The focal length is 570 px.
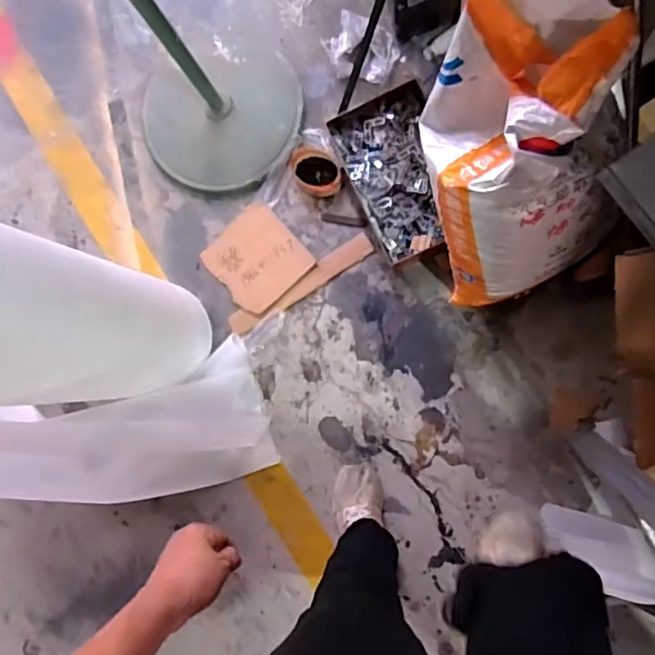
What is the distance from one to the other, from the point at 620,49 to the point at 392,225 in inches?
25.88

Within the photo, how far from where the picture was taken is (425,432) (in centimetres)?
134.5

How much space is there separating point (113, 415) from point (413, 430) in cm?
70.8

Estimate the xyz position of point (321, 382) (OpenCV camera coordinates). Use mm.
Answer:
(-14, 135, 1408)

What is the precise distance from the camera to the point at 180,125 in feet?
4.818

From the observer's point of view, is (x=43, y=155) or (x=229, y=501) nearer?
(x=229, y=501)

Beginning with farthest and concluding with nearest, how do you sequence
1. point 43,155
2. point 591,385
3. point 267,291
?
point 43,155, point 267,291, point 591,385

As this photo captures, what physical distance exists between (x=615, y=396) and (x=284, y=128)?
40.40 inches

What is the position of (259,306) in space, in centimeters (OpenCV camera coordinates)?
(-16.9, -5.2, 143.2)

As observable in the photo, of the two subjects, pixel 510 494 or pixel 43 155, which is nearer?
pixel 510 494

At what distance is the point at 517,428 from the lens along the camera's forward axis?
1.317 metres

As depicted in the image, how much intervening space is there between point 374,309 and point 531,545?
627 mm

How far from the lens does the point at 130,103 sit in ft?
5.047

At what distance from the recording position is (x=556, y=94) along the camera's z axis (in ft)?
2.787

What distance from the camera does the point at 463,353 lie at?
1353 mm

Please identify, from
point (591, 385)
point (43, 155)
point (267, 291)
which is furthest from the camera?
point (43, 155)

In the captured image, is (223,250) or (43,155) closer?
(223,250)

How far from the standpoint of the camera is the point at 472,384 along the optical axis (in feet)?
4.411

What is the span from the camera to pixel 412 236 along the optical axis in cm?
136.8

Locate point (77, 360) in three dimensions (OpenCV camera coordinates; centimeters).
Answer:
(-42.5, 5.6, 99.8)

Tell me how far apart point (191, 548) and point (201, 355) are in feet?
2.815

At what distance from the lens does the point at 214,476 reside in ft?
4.563

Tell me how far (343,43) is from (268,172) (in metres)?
0.375
